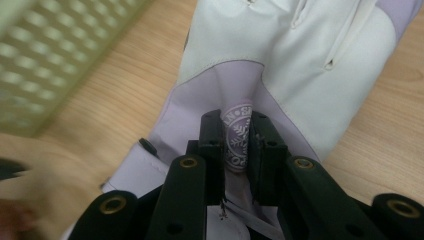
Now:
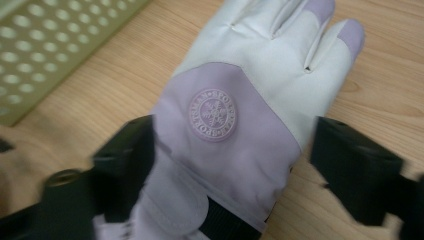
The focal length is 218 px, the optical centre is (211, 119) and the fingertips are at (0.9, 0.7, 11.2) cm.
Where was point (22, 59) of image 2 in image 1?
[38, 63]
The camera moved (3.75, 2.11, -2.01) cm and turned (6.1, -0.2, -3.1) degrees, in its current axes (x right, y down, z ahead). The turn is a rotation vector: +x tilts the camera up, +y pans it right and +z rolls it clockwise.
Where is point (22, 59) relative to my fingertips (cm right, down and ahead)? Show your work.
Match in image 1: (38, 63)
Lens distortion: small
Without the rotation = (38, 63) rotated by (-6.1, 0.2, 3.1) degrees = (46, 78)
Parallax in x = 46 - 22 = 24 px
Pixels from centre = 46 - 211 = -165 px
Depth = (focal length * move right - pixels from centre * move ahead) / parallax = (218 * 3.75 - (-165) * (-2.01)) / 24 = (817.5 - 331.65) / 24 = 485.85 / 24 = 20.2 cm
Right of the camera ~ -17.7 cm
Down from the camera ~ -5.6 cm
From the fingertips = (right, down, depth) - fingertips = (-17.7, -5.6, 20.2) - (0.9, 0.7, 11.2) = (-18.6, -6.3, 9.0) cm
Would closing now pinch that exact spot? no
